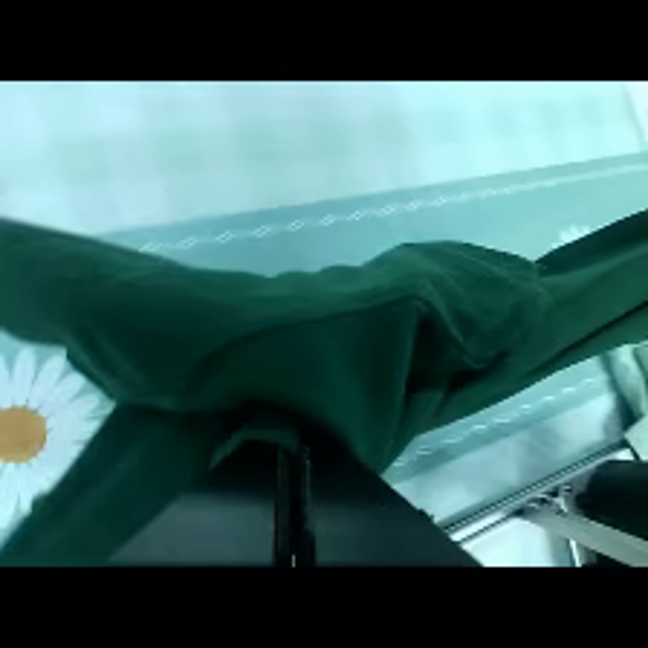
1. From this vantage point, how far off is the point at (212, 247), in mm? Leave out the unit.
574
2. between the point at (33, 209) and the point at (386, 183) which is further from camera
point at (386, 183)
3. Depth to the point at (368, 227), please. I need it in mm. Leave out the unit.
652
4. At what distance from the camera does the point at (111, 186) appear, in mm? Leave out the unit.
545
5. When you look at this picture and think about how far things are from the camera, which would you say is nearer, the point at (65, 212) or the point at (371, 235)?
point at (65, 212)
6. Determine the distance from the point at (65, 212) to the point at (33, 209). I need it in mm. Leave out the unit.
23
